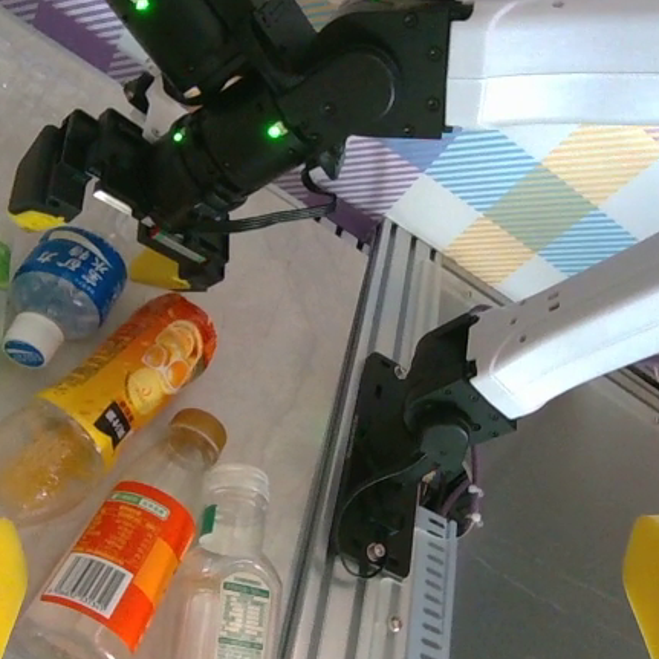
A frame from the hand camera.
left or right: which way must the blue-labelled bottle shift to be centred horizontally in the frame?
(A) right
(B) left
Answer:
(A)
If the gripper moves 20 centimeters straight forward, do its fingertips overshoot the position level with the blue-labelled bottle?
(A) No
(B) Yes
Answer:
(A)
